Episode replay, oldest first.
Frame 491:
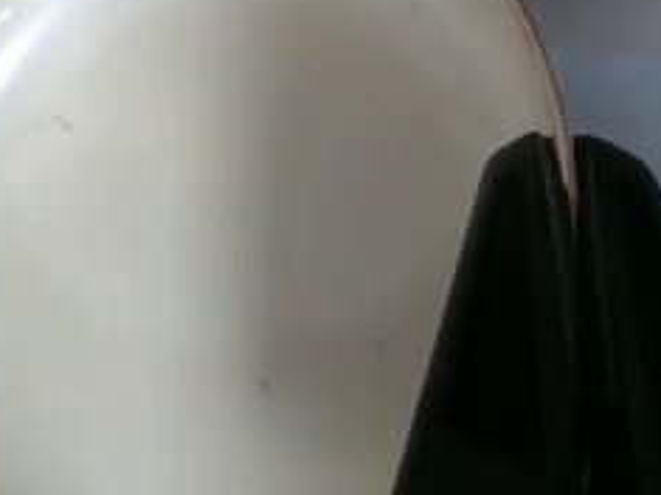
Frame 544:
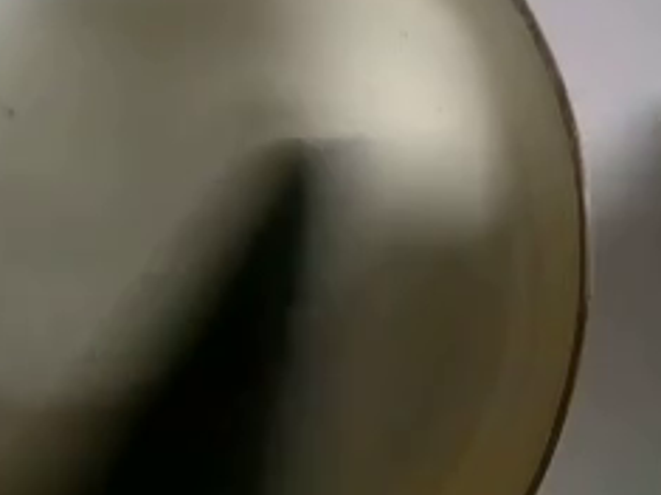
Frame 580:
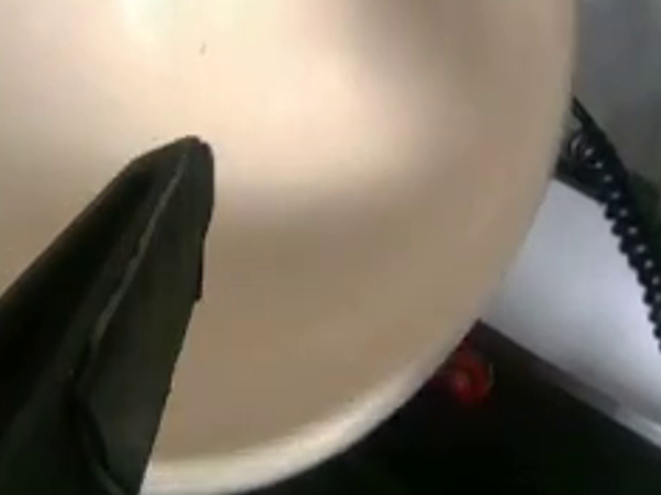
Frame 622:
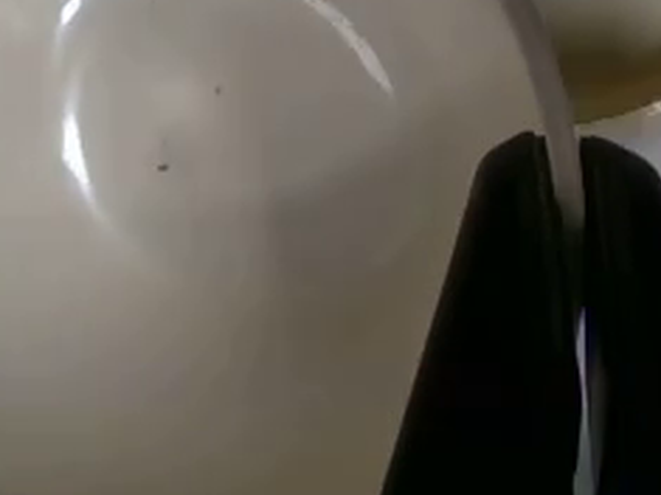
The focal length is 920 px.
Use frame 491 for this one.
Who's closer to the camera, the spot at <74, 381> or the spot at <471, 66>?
spot at <471, 66>
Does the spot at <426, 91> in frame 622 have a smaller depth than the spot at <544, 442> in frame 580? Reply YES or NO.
YES
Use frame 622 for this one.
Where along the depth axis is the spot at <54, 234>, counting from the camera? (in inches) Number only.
7.6
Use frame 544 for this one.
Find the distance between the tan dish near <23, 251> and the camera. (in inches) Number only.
6.8
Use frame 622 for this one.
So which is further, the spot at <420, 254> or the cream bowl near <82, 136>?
cream bowl near <82, 136>
